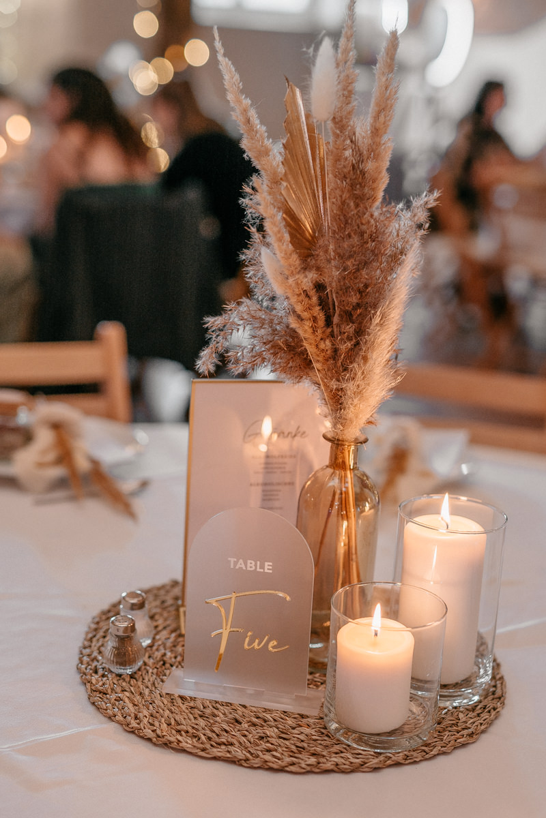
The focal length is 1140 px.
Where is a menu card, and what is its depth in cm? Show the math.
Location: (250, 447)
Endpoints: (184, 560), (302, 387)
Size in the image = √((302 - 184)² + (560 - 387)²) = 209 px
Physical size ≈ 19.8 cm
Depth = focal length × physical size / size in the image = 1140 × 19.8 / 209 = 108.0 cm
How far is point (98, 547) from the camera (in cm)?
128.1
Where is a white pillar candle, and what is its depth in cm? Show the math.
Location: (450, 581)
Endpoints: (439, 514), (465, 677)
Size in the image = √((465 - 439)² + (677 - 514)²) = 165 px
Physical size ≈ 14.2 cm
Depth = focal length × physical size / size in the image = 1140 × 14.2 / 165 = 98.1 cm
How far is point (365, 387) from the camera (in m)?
0.932
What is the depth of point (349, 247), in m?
0.911
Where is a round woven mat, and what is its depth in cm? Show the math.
Location: (245, 720)
Endpoints: (81, 675), (474, 740)
Size in the image = √((474 - 81)² + (740 - 675)²) = 398 px
Physical size ≈ 32.9 cm
Depth = focal length × physical size / size in the image = 1140 × 32.9 / 398 = 94.2 cm
